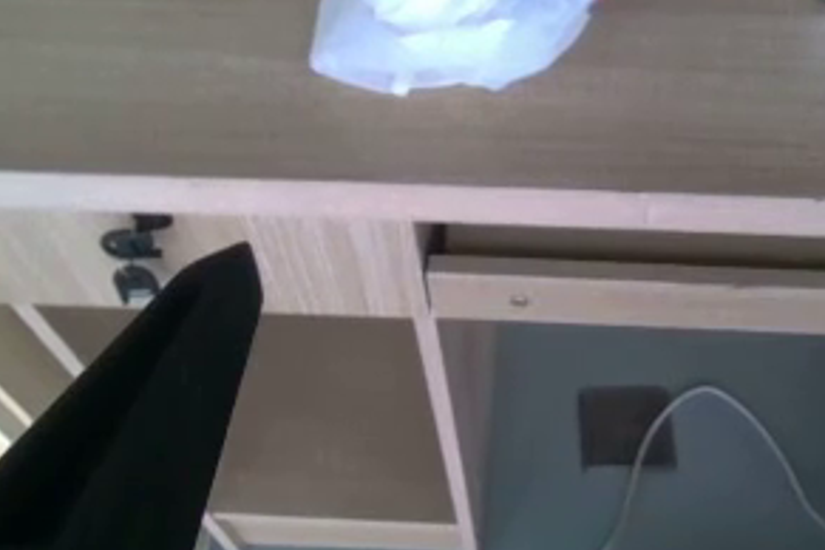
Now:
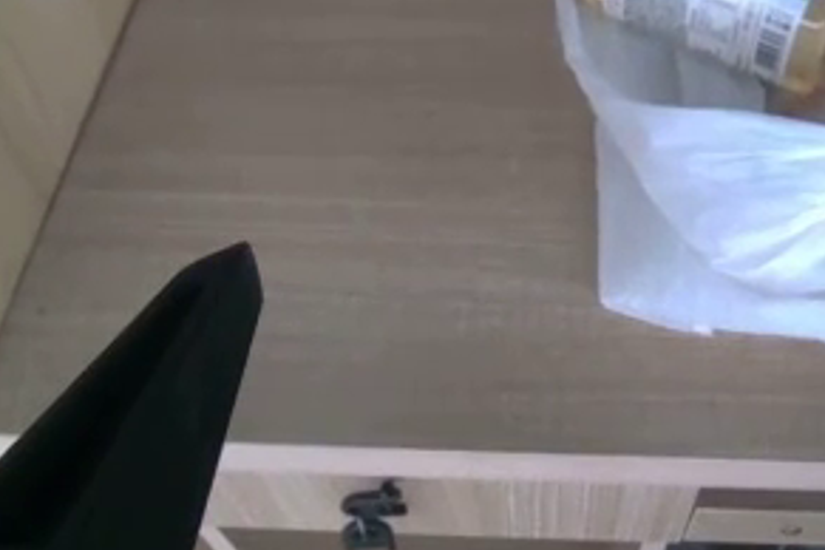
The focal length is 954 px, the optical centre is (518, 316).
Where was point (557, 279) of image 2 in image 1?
[289, 58]
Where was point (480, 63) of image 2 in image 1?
out of view
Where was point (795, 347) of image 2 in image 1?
[477, 106]
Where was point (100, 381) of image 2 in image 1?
on the gripper
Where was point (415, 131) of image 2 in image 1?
out of view
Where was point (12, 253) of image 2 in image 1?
out of view
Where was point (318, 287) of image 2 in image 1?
[88, 64]
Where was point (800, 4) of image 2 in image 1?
out of view
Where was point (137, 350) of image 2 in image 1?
on the gripper
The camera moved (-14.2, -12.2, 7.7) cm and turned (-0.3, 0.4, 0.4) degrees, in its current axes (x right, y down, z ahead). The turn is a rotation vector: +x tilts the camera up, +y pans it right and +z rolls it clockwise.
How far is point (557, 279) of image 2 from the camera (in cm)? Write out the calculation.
Same point in image 1: (289, 58)
Lens distortion: small
Corrected for the turn = (289, 58) rotated by (0.3, -0.4, -0.4) degrees = (280, 54)
Disparity in x = 280 - 557 = -277 px
Pixels from centre = 280 - 518 = -238 px
Depth = (focal length · move right - pixels from centre · move ahead) / disparity = (954 · (-14.2) - (-238) · 7.7) / (-277) = (-13546.8 - (-1832.6)) / (-277) = -11714.2 / (-277) = 42.3 cm
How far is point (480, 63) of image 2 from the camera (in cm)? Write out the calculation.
Same point in image 1: out of view, so can't triangulate
Depth ≈ 49.8 cm
